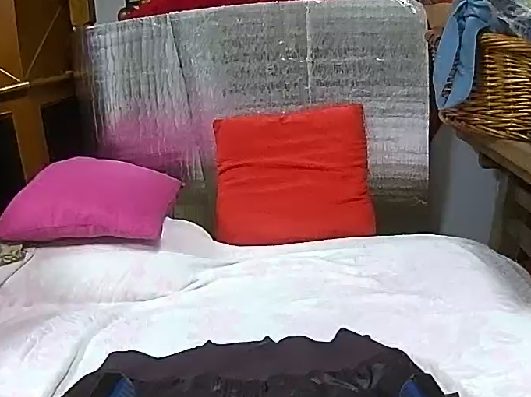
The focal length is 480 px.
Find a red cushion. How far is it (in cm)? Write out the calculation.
Location: (294, 177)
Edges: (214, 184), (367, 168)
Span in pixels = √((367 - 214)² + (184 - 168)²) = 154 px
Physical span ≈ 40.5 cm
Depth = focal length × physical span / span in pixels = 480 × 40.5 / 154 = 126.2 cm
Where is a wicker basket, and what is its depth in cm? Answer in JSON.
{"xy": [504, 84], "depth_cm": 82.8}
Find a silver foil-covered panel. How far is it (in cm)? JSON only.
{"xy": [255, 61], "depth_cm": 125.7}
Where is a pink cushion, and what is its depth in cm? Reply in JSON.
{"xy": [87, 201], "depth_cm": 97.6}
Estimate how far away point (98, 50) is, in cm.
124.5
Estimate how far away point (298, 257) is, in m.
1.036
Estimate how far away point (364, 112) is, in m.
1.284
